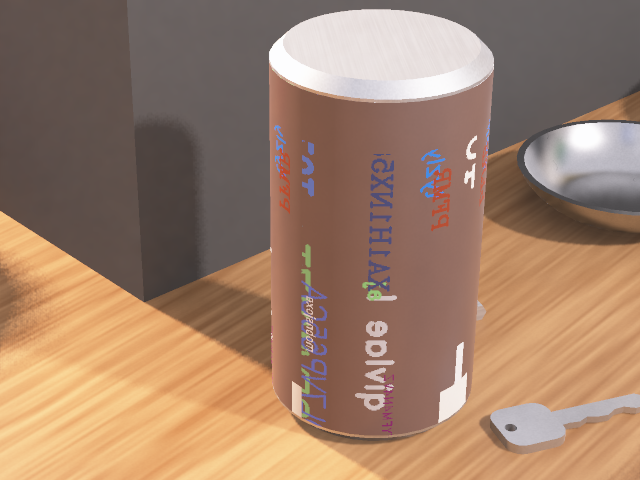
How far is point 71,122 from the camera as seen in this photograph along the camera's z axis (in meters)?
0.530

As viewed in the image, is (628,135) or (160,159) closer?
(160,159)

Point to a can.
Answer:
[376,218]

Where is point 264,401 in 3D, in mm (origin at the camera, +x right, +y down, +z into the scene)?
(-18, 53, 479)

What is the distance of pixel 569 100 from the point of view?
2.213 ft

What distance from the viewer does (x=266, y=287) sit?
544 mm

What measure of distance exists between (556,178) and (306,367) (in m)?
0.202

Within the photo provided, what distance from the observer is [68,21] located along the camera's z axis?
509 millimetres

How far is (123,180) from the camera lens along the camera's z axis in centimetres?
51.6

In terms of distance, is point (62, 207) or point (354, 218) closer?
point (354, 218)

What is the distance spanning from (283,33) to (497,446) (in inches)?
6.82

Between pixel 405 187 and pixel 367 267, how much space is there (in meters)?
0.028

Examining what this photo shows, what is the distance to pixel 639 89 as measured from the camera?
71.3 centimetres

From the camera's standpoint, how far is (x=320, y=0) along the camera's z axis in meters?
0.540

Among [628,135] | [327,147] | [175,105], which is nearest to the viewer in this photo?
[327,147]

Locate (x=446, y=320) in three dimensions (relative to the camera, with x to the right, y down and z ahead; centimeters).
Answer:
(3.8, 2.4, 44.3)

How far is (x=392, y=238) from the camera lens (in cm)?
42.1

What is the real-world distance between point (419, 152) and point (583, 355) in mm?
131
